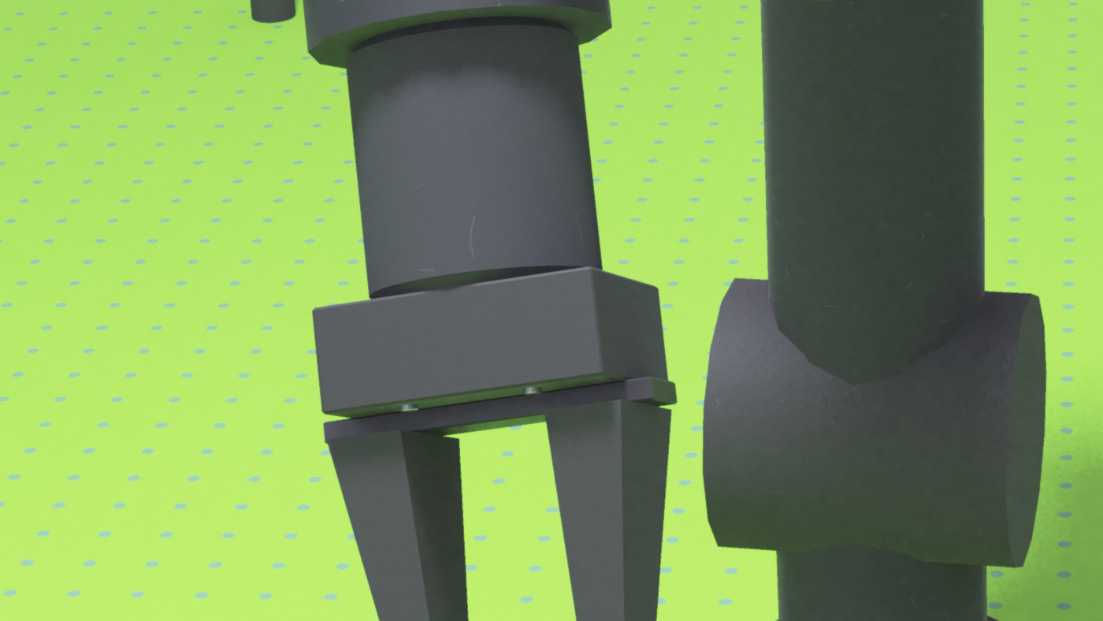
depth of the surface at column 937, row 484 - 1.39m
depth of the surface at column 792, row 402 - 1.40m
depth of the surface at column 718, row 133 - 2.15m
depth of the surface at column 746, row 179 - 2.08m
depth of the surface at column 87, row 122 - 2.22m
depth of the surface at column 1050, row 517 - 1.69m
